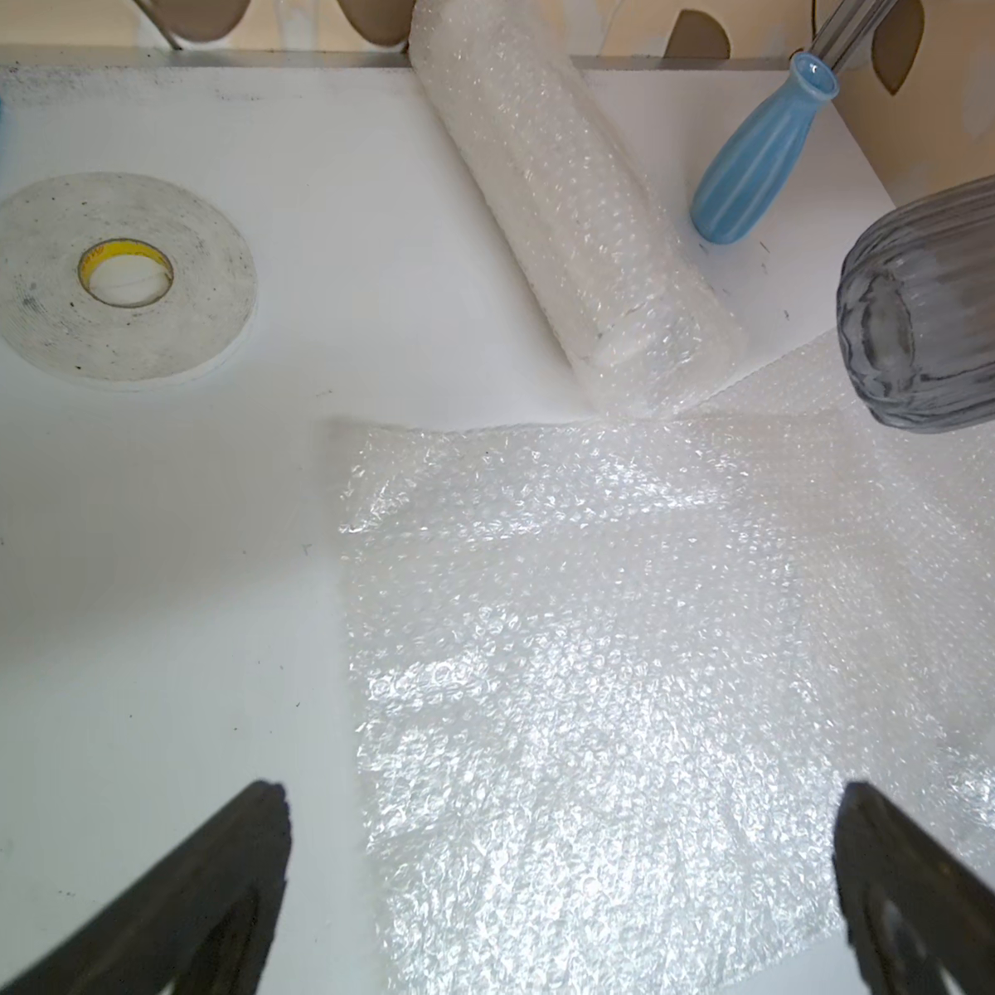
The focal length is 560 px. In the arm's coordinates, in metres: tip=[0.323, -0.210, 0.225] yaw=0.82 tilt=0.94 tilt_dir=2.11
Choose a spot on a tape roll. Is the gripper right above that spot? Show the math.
Tape roll: at (70, 222)
Spot straight below the gripper: (409, 776)
Offset right in the picture ≈ -0.204 m
Offset up in the picture ≈ 0.249 m
Picture right, in the arm's axes = (cos(yaw), sin(yaw)) = (cos(0.82), sin(0.82)) = (0.682, 0.731)
Picture up, in the arm's axes = (-sin(yaw), cos(yaw)) = (-0.731, 0.682)
Move = offset right × picture right + offset up × picture up = -0.204 × (0.682, 0.731) + 0.249 × (-0.731, 0.682) = (-0.321, 0.021) m
Goal = tip + move = (0.323, -0.210) + (-0.321, 0.021) = (0.002, -0.189) m
Length of the move = √((-0.321)² + 0.021²) = 0.322 m
Lined up (within 0.02 m)? 0.322 ≥ 0.02, so no
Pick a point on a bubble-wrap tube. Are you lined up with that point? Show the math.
Bubble-wrap tube: at (644, 329)
Spot straight below the gripper: (409, 776)
Offset right in the picture ≈ 0.103 m
Offset up in the picture ≈ 0.224 m
Picture right, in the arm's axes = (cos(yaw), sin(yaw)) = (cos(0.82), sin(0.82)) = (0.682, 0.731)
Picture up, in the arm's axes = (-sin(yaw), cos(yaw)) = (-0.731, 0.682)
Move = offset right × picture right + offset up × picture up = 0.103 × (0.682, 0.731) + 0.224 × (-0.731, 0.682) = (-0.093, 0.228) m
Goal = tip + move = (0.323, -0.210) + (-0.093, 0.228) = (0.230, 0.018) m
Length of the move = √((-0.093)² + 0.228²) = 0.246 m
Lined up (within 0.02 m)? 0.246 ≥ 0.02, so no
